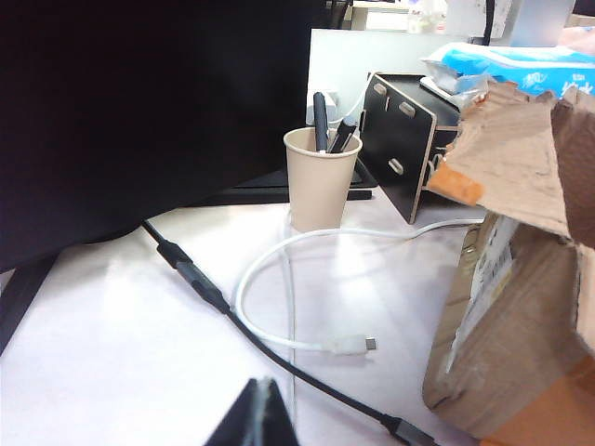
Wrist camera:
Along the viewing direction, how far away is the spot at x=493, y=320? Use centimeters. Measured from the camera, the spot at x=493, y=320 is 19.1 cm away.
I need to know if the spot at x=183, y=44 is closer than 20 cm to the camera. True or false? false
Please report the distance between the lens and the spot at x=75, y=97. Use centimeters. Along the camera's viewing axis, the spot at x=75, y=97 is 27.8 cm out.
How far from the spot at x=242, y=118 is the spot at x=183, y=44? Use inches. Measured in 3D, the distance from the spot at x=183, y=44 to the spot at x=242, y=118 is 3.4 in.
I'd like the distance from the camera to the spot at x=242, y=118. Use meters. Measured from the camera, the spot at x=242, y=118 is 0.385 m away.
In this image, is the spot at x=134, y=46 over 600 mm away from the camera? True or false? false
